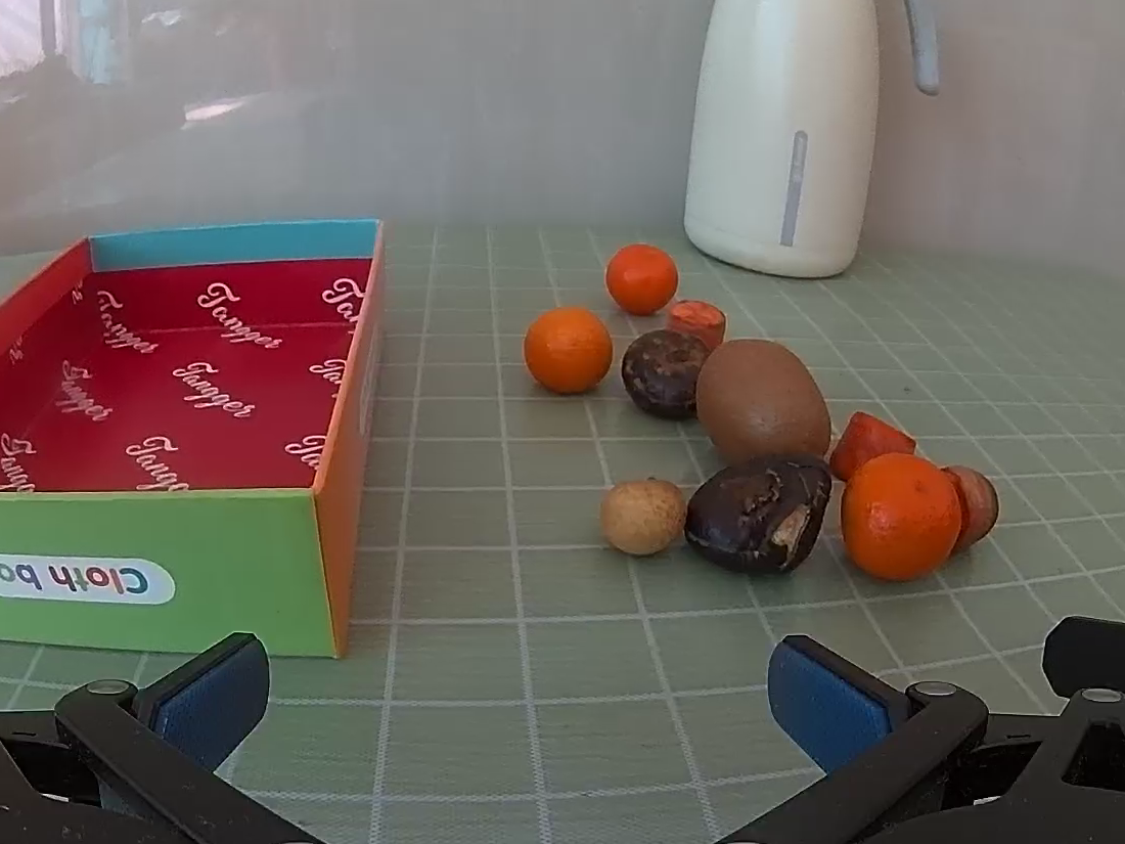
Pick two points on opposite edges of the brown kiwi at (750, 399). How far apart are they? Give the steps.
Real size ≈ 4.8 cm
Edge pixels: (696, 403), (822, 395)
Size in pixels = √((822 − 696)² + (403 − 395)²) = 126 px
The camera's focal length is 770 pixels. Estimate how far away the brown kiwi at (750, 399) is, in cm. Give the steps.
Depth = focal length × real size / size in pixels = 770 × 4.8 / 126 = 29.3 cm
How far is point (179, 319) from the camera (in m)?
0.382
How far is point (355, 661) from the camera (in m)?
0.206
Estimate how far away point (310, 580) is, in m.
0.186
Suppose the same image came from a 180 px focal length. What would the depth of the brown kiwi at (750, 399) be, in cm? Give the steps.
Depth = focal length × real size / size in pixels = 180 × 4.8 / 126 = 6.9 cm
